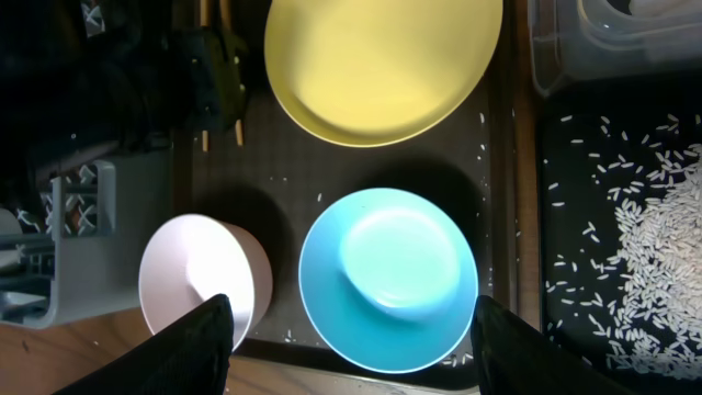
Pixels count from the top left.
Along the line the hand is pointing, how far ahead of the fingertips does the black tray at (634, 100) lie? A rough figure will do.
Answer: 16 cm
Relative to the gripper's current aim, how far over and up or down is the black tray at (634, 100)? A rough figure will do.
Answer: 18 cm to the right; 3 cm up
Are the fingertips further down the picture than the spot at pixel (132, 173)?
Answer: yes
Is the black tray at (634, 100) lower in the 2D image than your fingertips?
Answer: no
